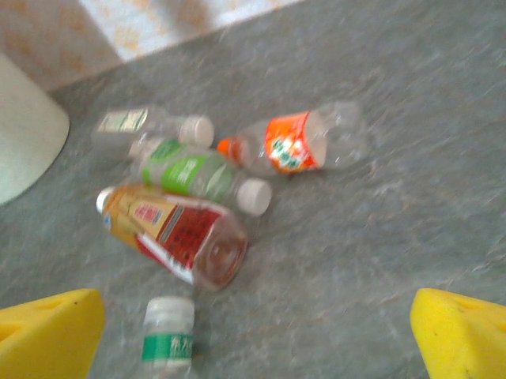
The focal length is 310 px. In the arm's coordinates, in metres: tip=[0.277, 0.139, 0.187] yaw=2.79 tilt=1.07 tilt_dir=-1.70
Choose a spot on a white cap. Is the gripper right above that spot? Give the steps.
White cap: at (255, 191)
Going straight down, the gripper lands at: (345, 351)
Offset right in the picture ≈ -0.054 m
Offset up in the picture ≈ 0.128 m
Picture right, in the arm's axes = (cos(yaw), sin(yaw)) = (cos(2.79), sin(2.79)) = (-0.939, 0.344)
Picture up, in the arm's axes = (-sin(yaw), cos(yaw)) = (-0.344, -0.939)
Move = offset right × picture right + offset up × picture up = -0.054 × (-0.939, 0.344) + 0.128 × (-0.344, -0.939) = (0.007, -0.139) m
New position = tip + move = (0.277, 0.139) + (0.007, -0.139) = (0.284, 0.000) m
Length of the move = √(0.007² + (-0.139)²) = 0.139 m
Lined up (within 0.02 m)? 0.139 ≥ 0.02, so no
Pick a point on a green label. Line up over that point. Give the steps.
Green label: at (160, 347)
Going straight down, the gripper lands at: (345, 351)
Offset right in the picture ≈ -0.130 m
Offset up in the picture ≈ 0.003 m
Picture right, in the arm's axes = (cos(yaw), sin(yaw)) = (cos(2.79), sin(2.79)) = (-0.939, 0.344)
Picture up, in the arm's axes = (-sin(yaw), cos(yaw)) = (-0.344, -0.939)
Move = offset right × picture right + offset up × picture up = -0.130 × (-0.939, 0.344) + 0.003 × (-0.344, -0.939) = (0.121, -0.048) m
New position = tip + move = (0.277, 0.139) + (0.121, -0.048) = (0.398, 0.091) m
Length of the move = √(0.121² + (-0.048)²) = 0.130 m
Lined up already (within 0.02 m)? 0.130 ≥ 0.02, so no
